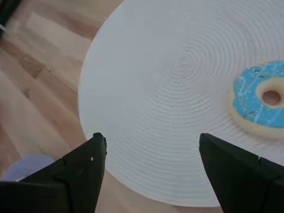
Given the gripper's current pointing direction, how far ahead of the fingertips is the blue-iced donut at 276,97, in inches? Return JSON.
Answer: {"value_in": 3.7}
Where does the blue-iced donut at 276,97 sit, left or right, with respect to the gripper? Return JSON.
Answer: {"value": "right"}
